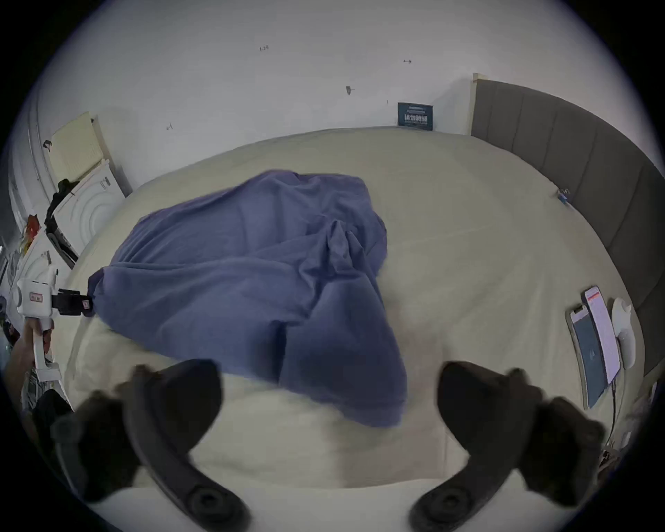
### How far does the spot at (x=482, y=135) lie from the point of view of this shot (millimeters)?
roughly 542 mm

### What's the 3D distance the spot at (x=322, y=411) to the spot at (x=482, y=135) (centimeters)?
roughly 100.8 cm

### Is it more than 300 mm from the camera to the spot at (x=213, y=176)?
yes

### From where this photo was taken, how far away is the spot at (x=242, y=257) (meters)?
roughly 0.248 m

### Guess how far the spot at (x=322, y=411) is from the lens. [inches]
roughly 4.9 in

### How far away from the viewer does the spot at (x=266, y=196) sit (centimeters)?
roughly 28.9 cm

